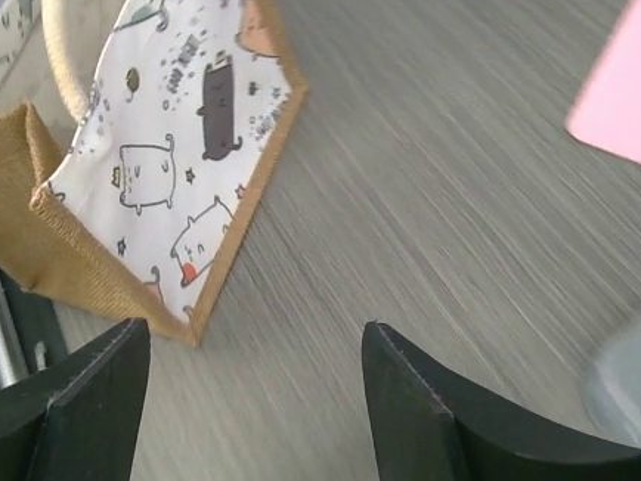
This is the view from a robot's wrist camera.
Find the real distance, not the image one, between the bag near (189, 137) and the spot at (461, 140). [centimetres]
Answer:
I'd say 18.8 centimetres.
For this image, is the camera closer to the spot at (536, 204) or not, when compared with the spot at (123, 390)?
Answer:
no
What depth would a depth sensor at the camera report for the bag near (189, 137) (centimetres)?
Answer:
Close to 34.5 centimetres.
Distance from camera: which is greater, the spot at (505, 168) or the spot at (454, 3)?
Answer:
Looks like the spot at (454, 3).
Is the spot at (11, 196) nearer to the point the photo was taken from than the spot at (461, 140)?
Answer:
yes
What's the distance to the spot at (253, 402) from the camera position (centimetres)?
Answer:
That's 34.0 centimetres.
